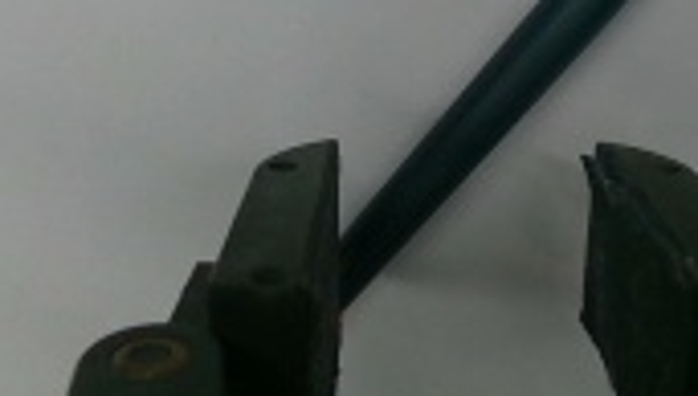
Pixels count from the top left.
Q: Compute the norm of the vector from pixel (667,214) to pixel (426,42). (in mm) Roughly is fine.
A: 45 millimeters
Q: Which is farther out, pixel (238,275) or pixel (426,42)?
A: Pixel (426,42)
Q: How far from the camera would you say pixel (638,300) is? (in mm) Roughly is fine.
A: 78 millimeters
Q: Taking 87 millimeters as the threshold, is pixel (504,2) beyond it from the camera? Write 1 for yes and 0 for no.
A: 1
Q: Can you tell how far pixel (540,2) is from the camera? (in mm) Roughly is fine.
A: 107 millimeters
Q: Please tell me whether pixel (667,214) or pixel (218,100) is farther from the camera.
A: Pixel (218,100)
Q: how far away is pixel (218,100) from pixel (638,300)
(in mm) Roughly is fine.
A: 62 millimeters
